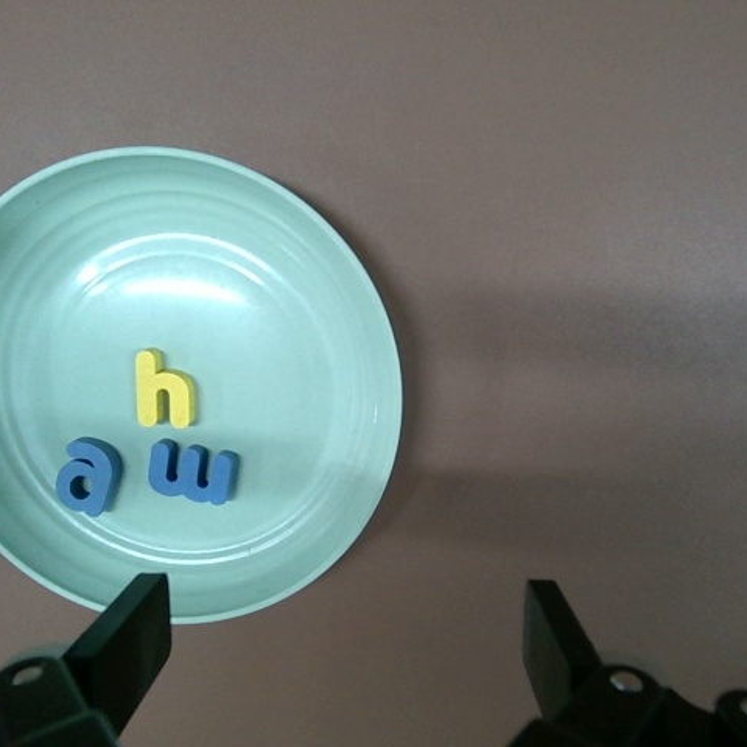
Query: The yellow letter seen at column 154, row 382 and the green plate seen at column 123, row 252, which one is more close to the robot fingers?
Result: yellow letter
